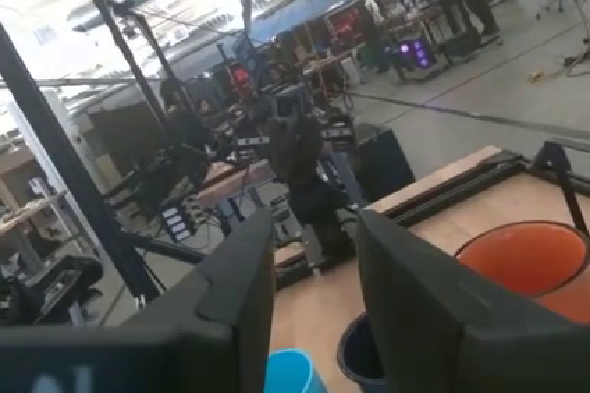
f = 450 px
[request] how far r the fingers from the mugs located at (532, 262)
In inches, please. Number only.
[reply] 14.8
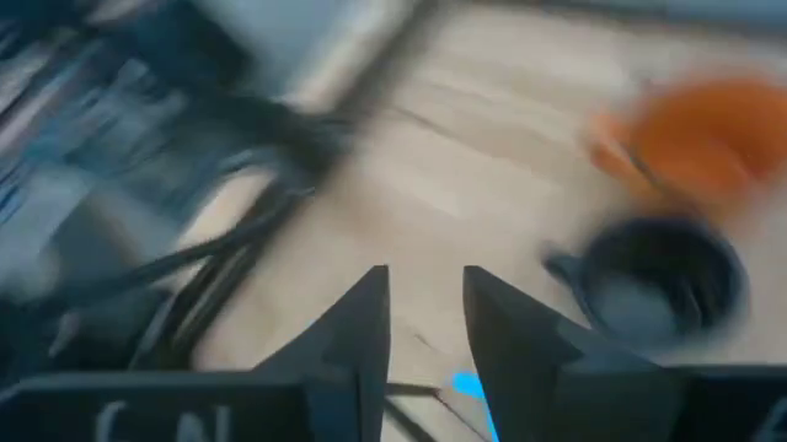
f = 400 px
[request] how far r the fingers from the black mug
In inches, please. Number only.
[reply] 10.8
